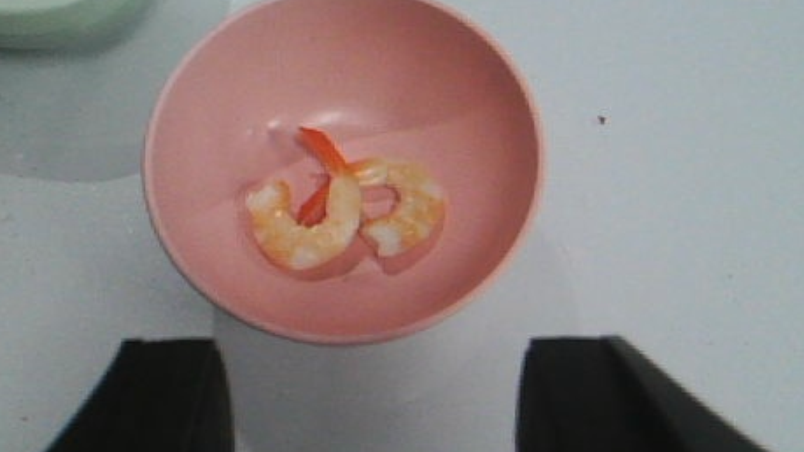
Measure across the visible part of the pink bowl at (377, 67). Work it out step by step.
Physical size ≈ 13.1 cm
Edge pixels: (186, 58), (500, 268)
Apparent size = √((500 - 186)² + (268 - 58)²) = 378 px
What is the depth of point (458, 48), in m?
0.315
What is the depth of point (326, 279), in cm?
31.8
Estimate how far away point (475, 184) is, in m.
0.317
